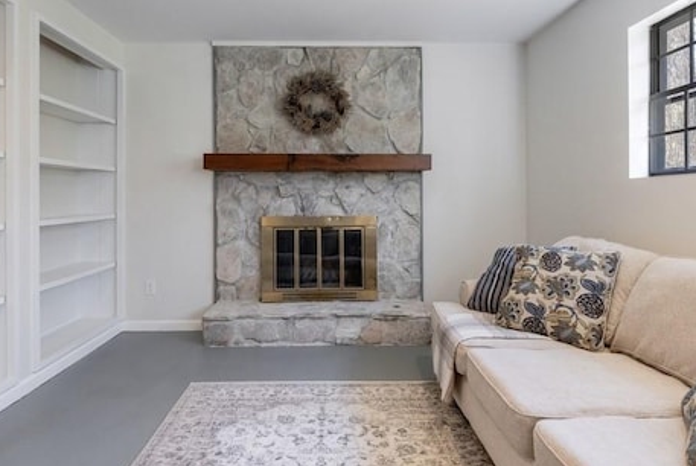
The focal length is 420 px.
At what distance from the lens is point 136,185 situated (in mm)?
3514

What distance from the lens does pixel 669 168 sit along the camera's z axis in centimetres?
237

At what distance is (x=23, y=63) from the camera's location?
2.28 meters

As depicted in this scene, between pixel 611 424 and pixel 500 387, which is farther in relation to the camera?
pixel 500 387

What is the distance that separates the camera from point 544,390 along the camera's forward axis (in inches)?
59.8

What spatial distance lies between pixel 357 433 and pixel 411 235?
1.92m

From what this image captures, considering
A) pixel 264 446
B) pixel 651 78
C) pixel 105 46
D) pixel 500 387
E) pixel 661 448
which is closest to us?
pixel 661 448

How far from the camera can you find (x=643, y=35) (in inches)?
94.9

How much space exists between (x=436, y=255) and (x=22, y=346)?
2.94 meters

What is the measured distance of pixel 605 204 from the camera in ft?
8.96

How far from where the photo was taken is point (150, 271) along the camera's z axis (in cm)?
356

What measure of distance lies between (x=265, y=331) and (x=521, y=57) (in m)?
3.11

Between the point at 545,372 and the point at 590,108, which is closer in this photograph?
the point at 545,372

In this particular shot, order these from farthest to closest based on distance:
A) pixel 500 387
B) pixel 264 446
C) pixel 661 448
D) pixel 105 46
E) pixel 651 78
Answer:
pixel 105 46 → pixel 651 78 → pixel 264 446 → pixel 500 387 → pixel 661 448

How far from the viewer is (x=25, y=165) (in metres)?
2.35

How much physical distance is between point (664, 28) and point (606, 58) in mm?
328

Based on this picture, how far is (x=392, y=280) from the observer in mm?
3669

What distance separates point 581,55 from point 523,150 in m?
0.95

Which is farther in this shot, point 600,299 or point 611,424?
point 600,299

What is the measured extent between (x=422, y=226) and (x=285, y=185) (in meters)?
1.22

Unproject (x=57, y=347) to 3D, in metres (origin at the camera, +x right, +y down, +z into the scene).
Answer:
(-1.90, 0.74, 2.79)

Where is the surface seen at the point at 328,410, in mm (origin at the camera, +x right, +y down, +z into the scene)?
(-105, 903, 2255)

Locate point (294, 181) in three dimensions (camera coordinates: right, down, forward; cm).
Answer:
(-46, -44, 356)
